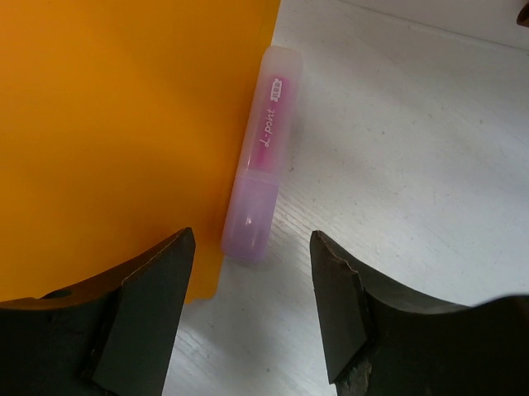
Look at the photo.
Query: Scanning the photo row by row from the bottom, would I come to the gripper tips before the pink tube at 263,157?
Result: yes
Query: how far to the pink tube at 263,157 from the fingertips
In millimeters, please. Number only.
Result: 44
